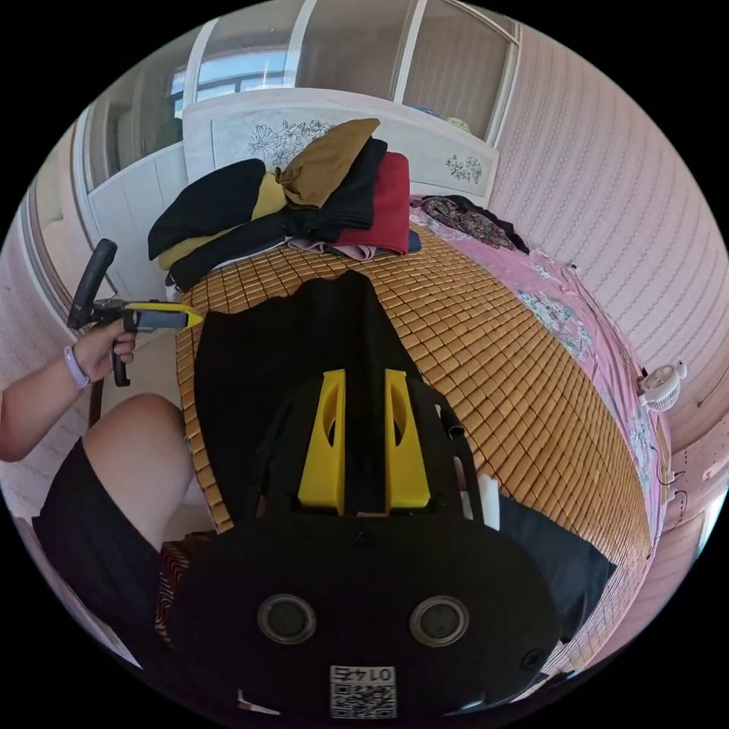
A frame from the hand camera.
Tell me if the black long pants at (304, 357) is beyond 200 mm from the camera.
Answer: yes
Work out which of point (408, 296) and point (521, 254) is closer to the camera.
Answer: point (408, 296)
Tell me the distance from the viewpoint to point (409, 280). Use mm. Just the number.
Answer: 440
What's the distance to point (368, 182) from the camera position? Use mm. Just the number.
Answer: 318
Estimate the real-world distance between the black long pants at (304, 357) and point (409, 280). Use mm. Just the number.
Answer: 306
